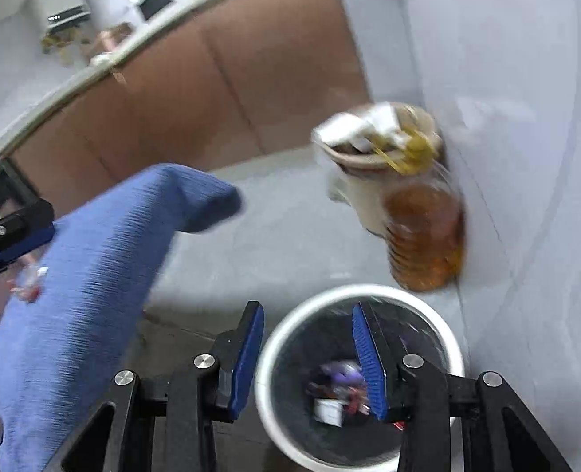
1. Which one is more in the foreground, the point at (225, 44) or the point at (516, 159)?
The point at (516, 159).
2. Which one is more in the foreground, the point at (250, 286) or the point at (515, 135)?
The point at (515, 135).
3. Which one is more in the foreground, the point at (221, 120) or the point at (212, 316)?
The point at (212, 316).
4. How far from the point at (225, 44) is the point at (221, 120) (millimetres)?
~308 millimetres.
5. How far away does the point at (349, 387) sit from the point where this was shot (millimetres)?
~401 millimetres.
